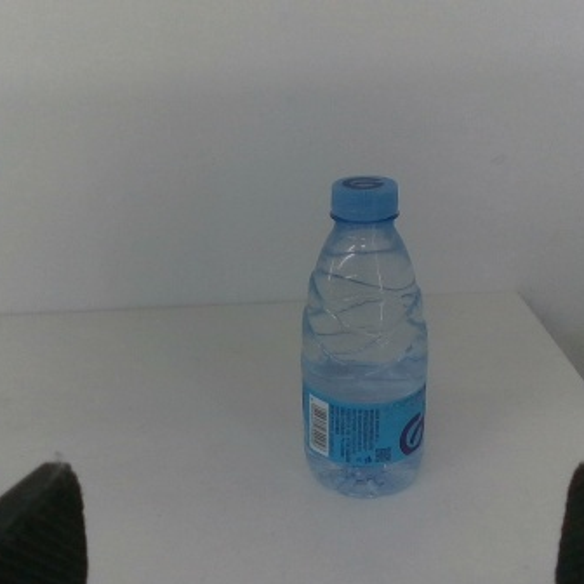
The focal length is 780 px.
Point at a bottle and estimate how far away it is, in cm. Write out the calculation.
Location: (364, 346)
Endpoints: (303, 336), (426, 336)
Size in pixels = 426 - 303 = 123 px
True size ≈ 6.4 cm
Depth = focal length * true size / size in pixels = 780 * 6.4 / 123 = 40.6 cm
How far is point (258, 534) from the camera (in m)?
0.407
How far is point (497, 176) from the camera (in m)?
0.616
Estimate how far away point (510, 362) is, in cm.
55.6
